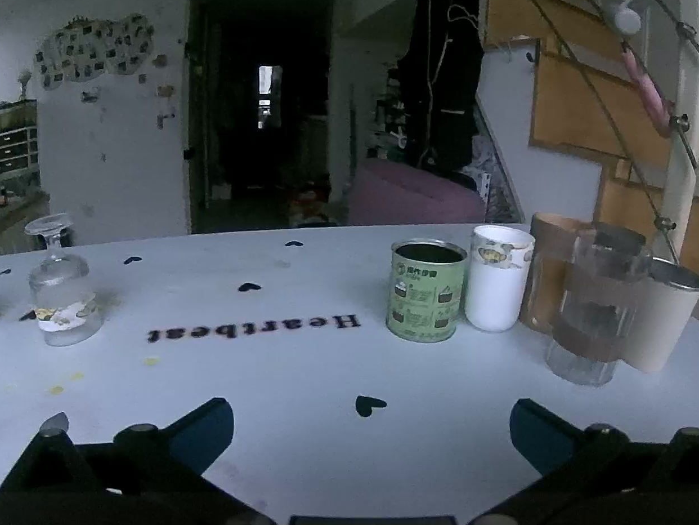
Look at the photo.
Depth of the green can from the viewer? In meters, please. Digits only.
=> 0.359
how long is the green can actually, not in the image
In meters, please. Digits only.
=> 0.103
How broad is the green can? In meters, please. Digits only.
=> 0.067
